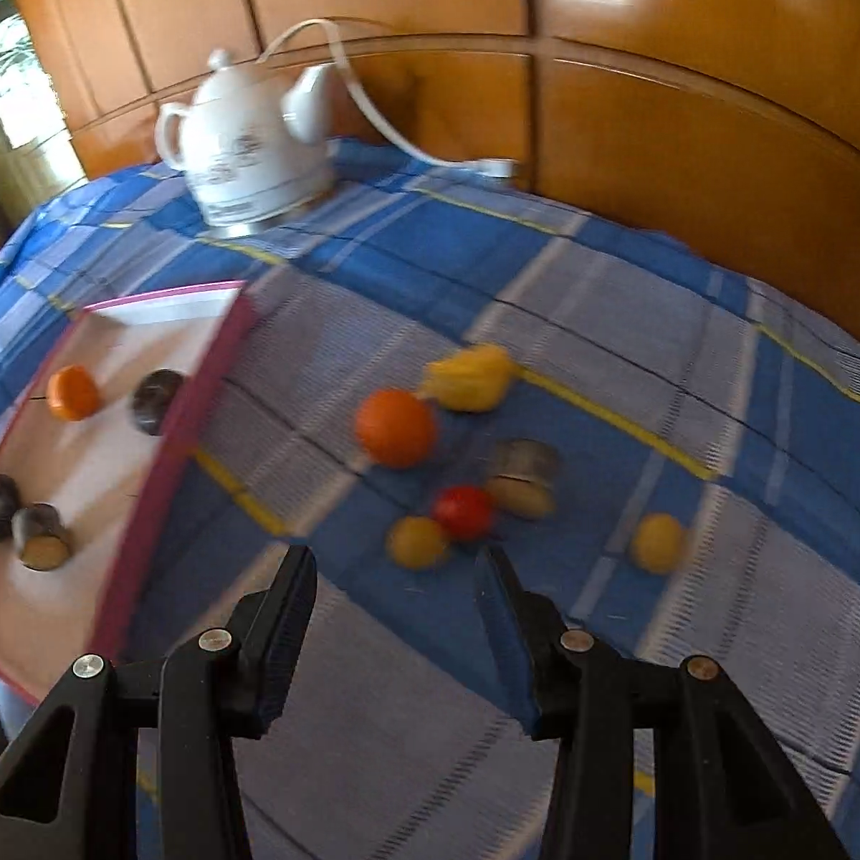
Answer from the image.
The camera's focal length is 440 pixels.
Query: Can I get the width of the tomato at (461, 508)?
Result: I'd put it at 1.1in.
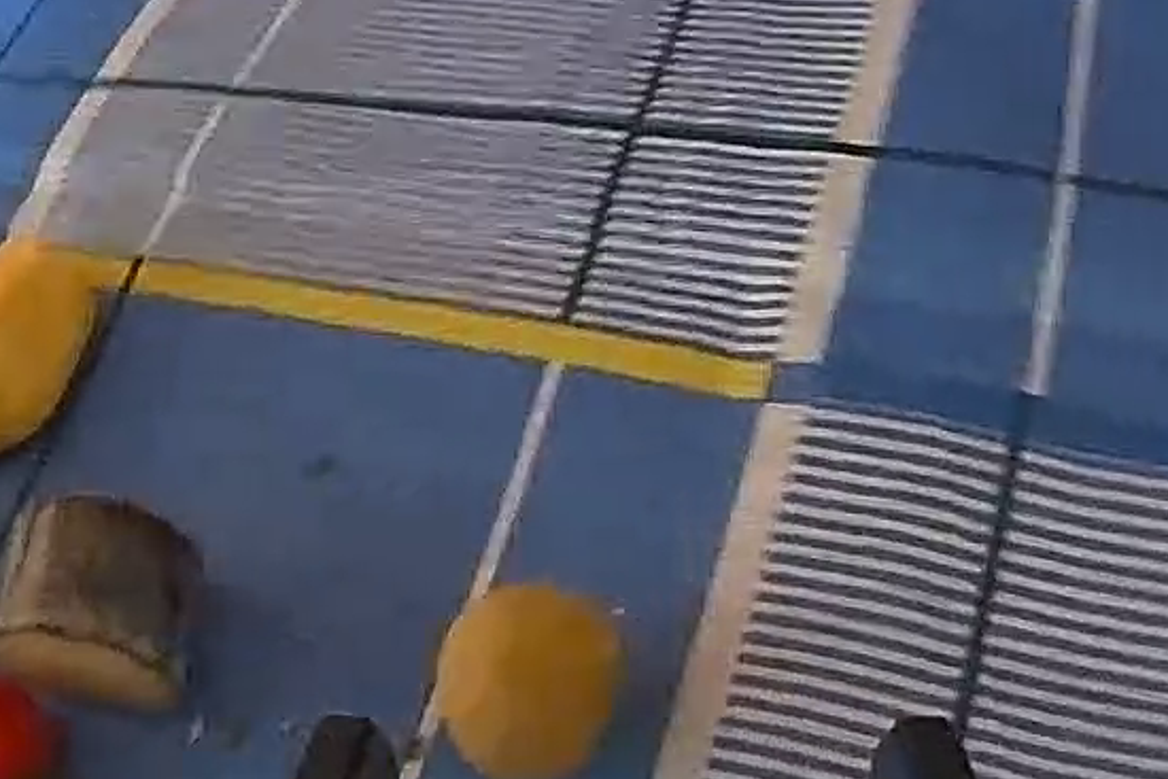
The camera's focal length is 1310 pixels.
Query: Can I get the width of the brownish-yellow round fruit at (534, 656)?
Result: I'd put it at 1.0in.
